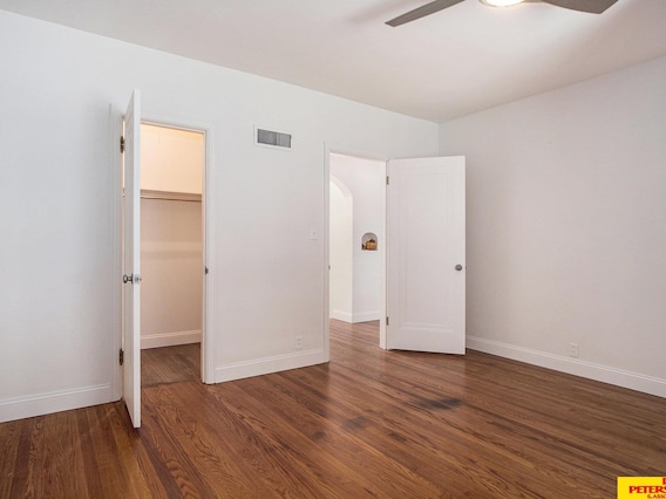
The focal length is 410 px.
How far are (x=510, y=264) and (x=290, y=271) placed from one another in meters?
2.35

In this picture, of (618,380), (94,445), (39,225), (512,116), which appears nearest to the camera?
(94,445)

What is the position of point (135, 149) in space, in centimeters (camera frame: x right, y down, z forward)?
(-121, -61, 248)

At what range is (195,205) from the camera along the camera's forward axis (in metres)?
4.79

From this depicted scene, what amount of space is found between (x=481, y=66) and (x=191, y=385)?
3.59 metres

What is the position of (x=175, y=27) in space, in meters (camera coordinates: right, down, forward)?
(-1.10, -1.55, 2.83)

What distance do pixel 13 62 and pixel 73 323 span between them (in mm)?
1783

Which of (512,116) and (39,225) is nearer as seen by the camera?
(39,225)

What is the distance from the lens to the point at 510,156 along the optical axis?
437 cm

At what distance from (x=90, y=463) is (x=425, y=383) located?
2.44 metres

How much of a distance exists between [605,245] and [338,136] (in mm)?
2649

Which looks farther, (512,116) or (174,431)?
(512,116)

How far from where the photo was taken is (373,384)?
11.2 feet

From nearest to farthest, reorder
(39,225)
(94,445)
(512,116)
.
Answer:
(94,445), (39,225), (512,116)

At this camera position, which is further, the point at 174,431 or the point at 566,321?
the point at 566,321

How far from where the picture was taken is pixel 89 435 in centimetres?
243

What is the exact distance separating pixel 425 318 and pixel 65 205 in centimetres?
351

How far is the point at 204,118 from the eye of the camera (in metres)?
3.36

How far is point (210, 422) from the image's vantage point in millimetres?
2633

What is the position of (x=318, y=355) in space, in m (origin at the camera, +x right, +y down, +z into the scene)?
(-0.15, 1.04, 4.01)

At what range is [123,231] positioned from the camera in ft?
10.0

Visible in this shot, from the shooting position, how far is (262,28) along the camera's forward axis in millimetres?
2852

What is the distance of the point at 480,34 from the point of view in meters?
2.94
